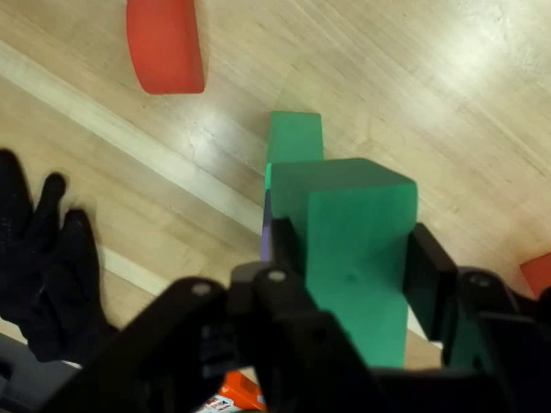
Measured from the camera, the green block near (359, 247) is 15.3 centimeters away.
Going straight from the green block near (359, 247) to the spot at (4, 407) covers 298.3 centimeters.
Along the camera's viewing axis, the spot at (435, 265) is 13.9 centimeters out.
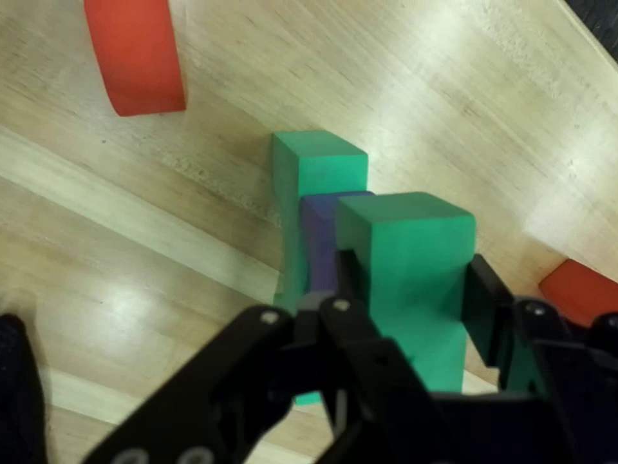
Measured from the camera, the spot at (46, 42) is 25.7 centimeters away.
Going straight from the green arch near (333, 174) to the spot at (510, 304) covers 12.6 centimeters.
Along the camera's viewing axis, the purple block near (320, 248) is 20.4 centimeters out.
